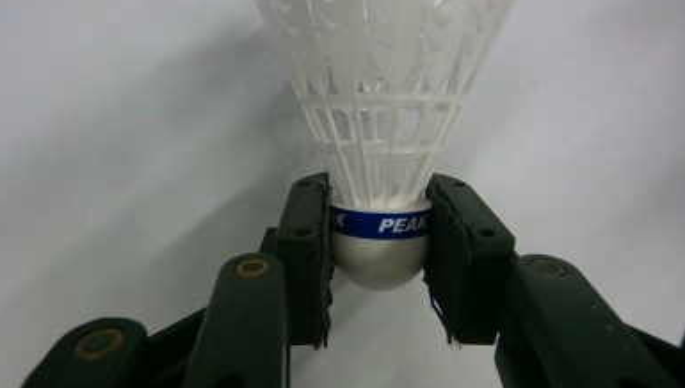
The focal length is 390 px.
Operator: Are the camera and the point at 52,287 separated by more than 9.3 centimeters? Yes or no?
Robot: Yes
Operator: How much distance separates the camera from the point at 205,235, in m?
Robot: It's 0.123 meters away.
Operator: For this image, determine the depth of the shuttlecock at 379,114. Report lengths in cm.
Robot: Looks like 6.7 centimeters.
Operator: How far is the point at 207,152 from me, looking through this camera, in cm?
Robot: It's roughly 12.5 centimeters from the lens.
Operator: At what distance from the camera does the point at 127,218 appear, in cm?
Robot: It's roughly 12.0 centimeters from the lens.
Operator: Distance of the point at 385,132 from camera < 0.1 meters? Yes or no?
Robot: Yes
